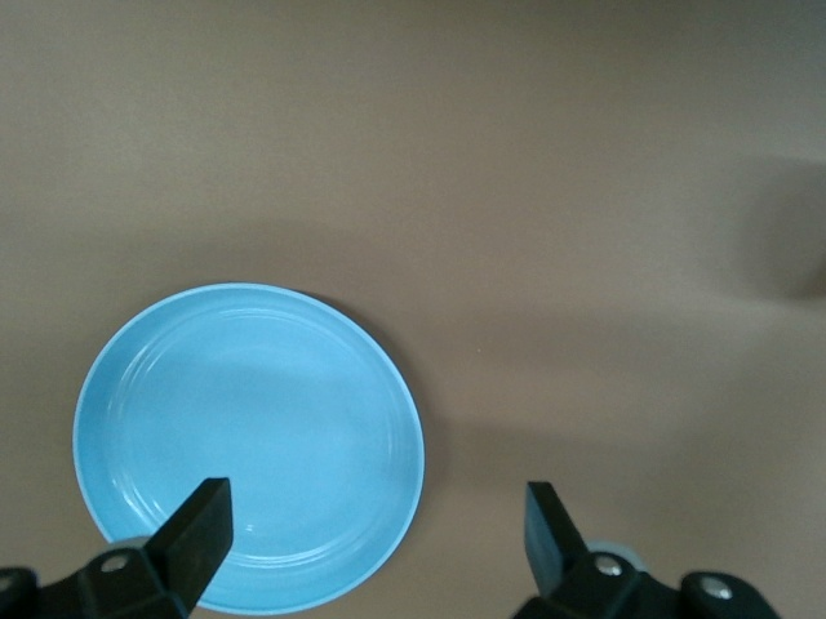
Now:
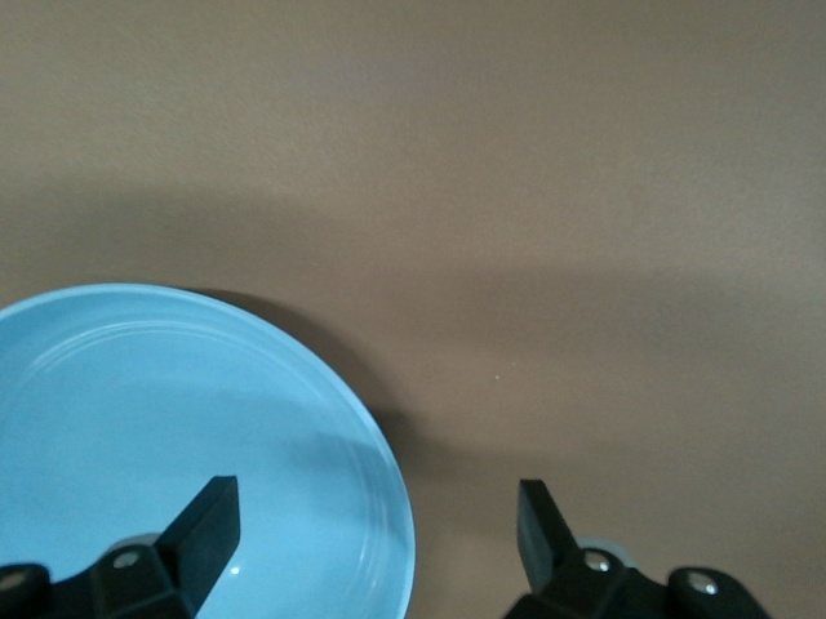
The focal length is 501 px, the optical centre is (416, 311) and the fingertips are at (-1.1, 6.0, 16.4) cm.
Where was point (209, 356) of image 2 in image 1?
[294, 337]
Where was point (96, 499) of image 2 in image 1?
[200, 446]
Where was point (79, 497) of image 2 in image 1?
[188, 444]
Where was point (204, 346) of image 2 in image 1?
[290, 329]
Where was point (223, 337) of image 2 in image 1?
[305, 324]
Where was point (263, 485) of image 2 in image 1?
[322, 438]
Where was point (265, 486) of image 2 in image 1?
[323, 439]
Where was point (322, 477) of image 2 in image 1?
[365, 436]
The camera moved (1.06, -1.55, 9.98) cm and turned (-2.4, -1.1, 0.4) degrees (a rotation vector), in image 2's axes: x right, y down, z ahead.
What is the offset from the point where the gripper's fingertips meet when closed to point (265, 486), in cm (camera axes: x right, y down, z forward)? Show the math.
Same point in image 1: (323, 439)
Lens distortion: small
Without the rotation = (323, 439) rotated by (2.4, 1.1, -0.4) degrees = (335, 417)
Parallax in x = 335 - 265 = 70 px
Pixels from centre = 335 - 416 = -81 px
Depth = (focal length * move right - pixels from centre * move ahead) / parallax = (501 * 1.06 - (-81) * 9.98) / 70 = (531.06 - (-808.38)) / 70 = 1339.44 / 70 = 19.1 cm
Right of the camera = (x - centre x) * depth / focal length = (265 - 416) * 19.1 / 501 = -5.8 cm
Down from the camera = (y - centre y) * depth / focal length = (486 - 311) * 19.1 / 501 = 6.7 cm
Offset = (right, down, depth) - fingertips = (-5.8, 6.7, 19.1) - (-1.1, 6.0, 16.4) = (-4.7, 0.7, 2.7) cm
Between the fingers? no
